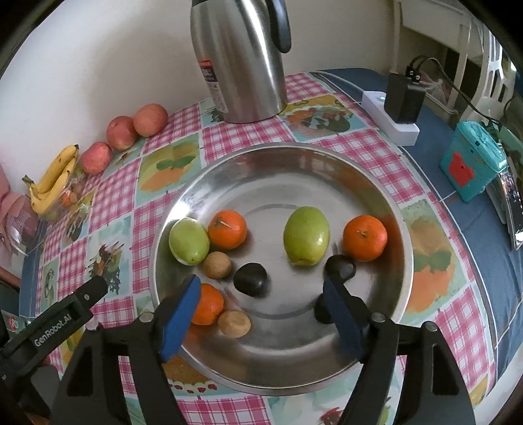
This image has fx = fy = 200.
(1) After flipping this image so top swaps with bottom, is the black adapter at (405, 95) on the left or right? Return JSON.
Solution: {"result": "right"}
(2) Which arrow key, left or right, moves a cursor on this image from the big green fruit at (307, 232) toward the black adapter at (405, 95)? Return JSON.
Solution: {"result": "right"}
